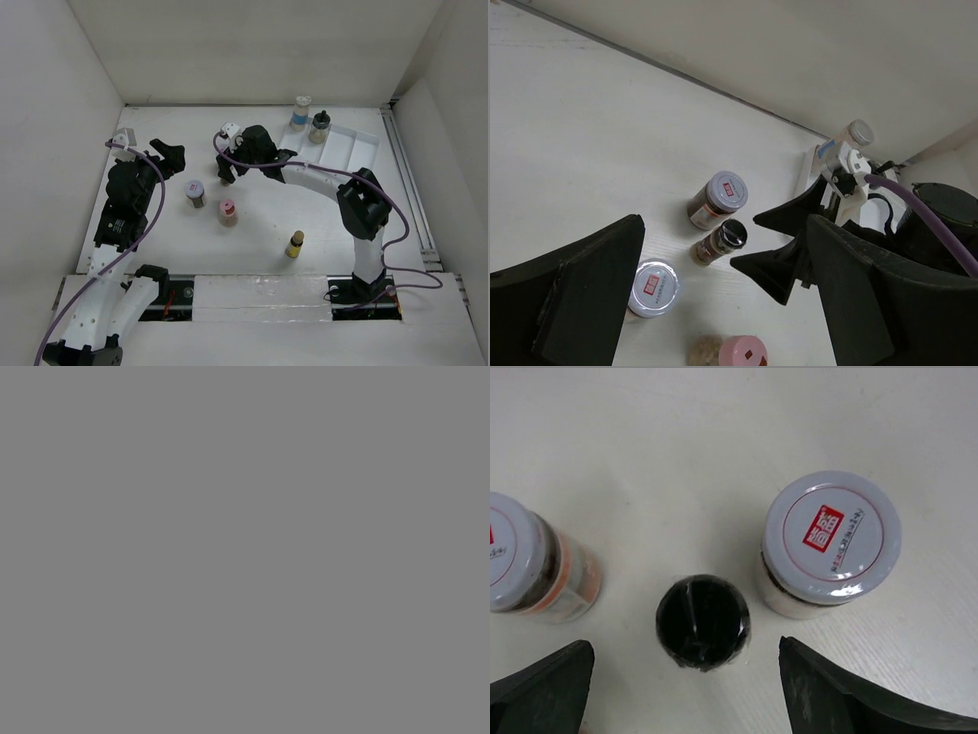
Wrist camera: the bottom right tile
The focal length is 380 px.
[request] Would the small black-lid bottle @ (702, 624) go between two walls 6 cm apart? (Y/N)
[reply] Y.
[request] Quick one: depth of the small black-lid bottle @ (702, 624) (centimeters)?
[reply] I'd say 16 cm.
